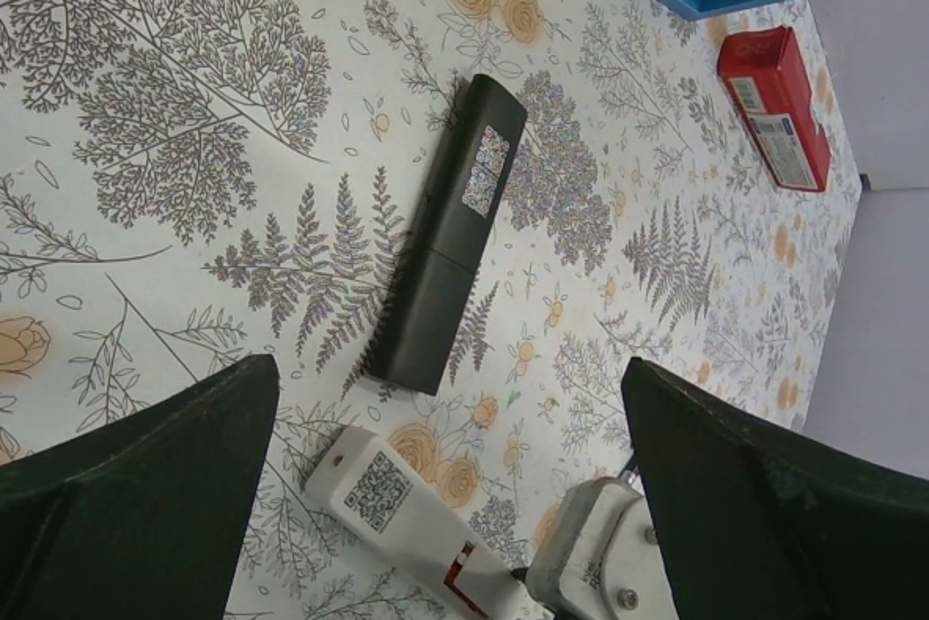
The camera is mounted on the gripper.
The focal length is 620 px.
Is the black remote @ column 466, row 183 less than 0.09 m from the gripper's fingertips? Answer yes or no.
No

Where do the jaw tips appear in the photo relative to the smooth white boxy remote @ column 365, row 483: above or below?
Above

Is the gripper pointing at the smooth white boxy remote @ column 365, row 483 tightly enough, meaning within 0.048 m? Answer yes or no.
No

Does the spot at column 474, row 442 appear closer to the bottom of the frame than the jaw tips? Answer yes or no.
Yes

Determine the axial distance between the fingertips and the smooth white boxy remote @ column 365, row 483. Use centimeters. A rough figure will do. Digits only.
2

